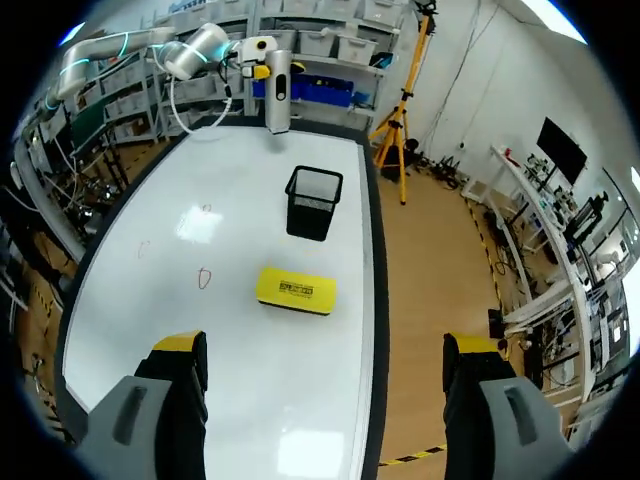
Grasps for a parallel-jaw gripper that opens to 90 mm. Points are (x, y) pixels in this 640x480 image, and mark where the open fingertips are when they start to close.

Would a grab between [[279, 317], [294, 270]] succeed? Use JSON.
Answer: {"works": true}

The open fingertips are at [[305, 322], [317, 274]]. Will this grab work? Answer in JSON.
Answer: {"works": true}

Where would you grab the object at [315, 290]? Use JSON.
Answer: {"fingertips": [[280, 320], [305, 270]]}

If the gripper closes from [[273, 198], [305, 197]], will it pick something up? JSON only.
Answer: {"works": true}

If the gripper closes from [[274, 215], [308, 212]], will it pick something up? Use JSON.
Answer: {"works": false, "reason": "finger_hits_object"}

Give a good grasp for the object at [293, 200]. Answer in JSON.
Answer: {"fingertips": [[284, 197], [340, 206]]}

